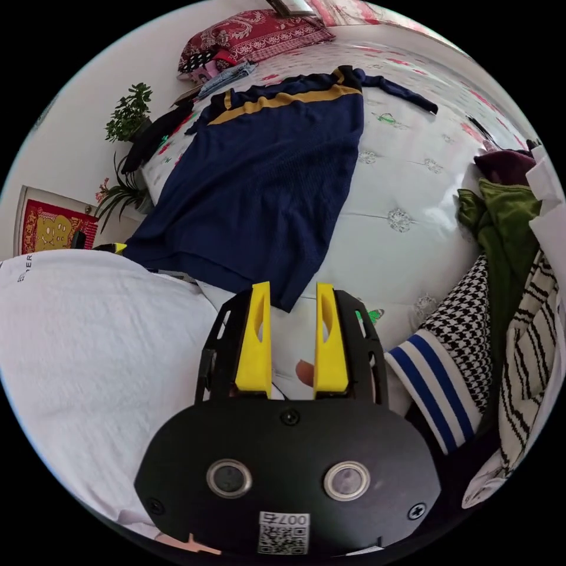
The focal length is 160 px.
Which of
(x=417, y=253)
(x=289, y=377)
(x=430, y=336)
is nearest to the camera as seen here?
(x=430, y=336)

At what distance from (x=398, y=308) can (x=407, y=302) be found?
0.016 meters

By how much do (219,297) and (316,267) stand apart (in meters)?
0.180

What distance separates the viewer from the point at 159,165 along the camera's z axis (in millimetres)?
500

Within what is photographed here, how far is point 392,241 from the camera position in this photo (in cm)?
20.5

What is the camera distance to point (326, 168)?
0.769 ft

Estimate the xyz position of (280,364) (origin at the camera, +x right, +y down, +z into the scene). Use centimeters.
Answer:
(-0.5, 12.1, 24.7)

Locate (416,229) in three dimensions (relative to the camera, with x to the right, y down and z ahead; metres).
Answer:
(0.200, -0.089, 0.192)

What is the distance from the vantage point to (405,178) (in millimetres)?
198

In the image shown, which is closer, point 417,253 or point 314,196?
point 417,253

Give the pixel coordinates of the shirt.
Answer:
(265, 171)

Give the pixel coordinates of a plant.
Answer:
[127,118]

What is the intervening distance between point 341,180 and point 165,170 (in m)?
0.681

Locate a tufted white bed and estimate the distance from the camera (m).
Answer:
(407,194), 0.197 m

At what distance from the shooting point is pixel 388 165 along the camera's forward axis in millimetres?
208

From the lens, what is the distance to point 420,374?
128mm

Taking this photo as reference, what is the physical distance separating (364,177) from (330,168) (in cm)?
6.0

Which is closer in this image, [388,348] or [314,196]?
[388,348]

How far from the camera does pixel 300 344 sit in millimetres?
239

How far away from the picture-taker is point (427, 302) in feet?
0.599
